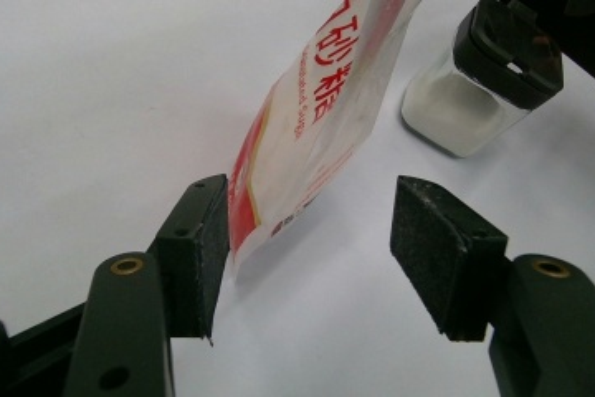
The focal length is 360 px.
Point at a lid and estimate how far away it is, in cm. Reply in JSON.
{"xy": [506, 53], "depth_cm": 23.4}
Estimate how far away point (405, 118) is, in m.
0.29
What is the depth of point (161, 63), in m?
0.25
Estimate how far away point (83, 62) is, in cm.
22.9
